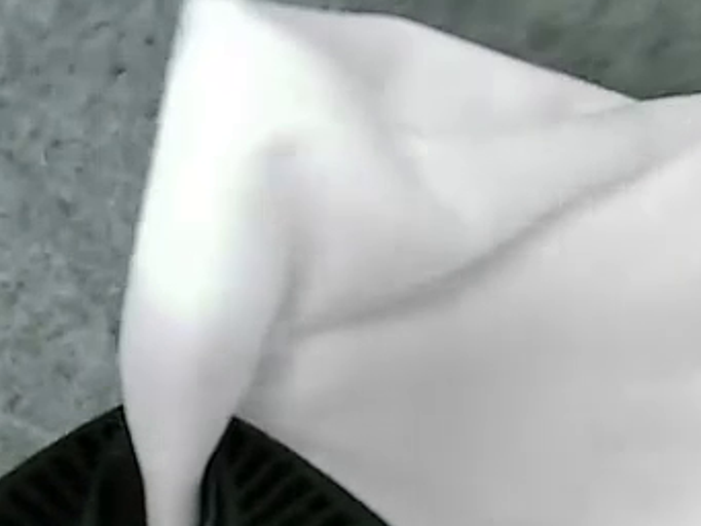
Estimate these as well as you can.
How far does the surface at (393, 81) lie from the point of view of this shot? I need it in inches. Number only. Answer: 5.0
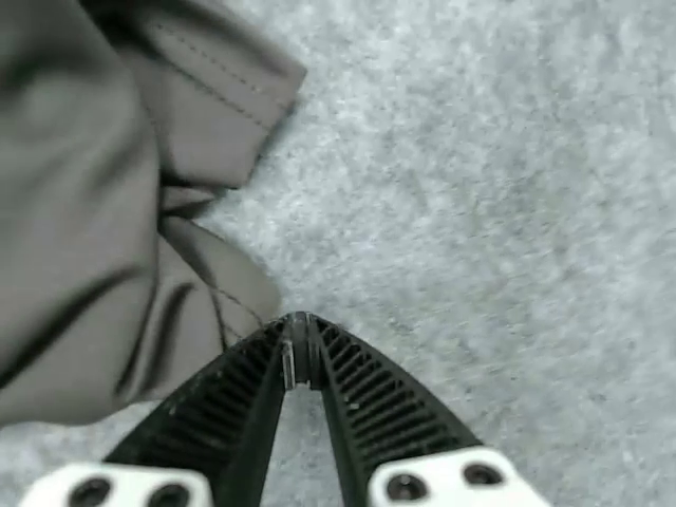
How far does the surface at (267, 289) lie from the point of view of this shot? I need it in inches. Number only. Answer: 5.7
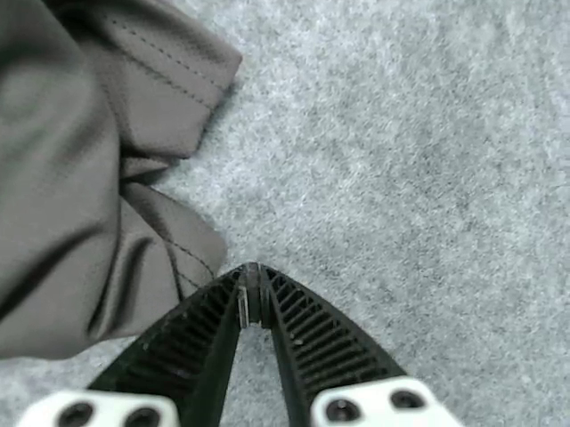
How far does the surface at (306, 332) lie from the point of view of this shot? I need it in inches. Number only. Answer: 3.9
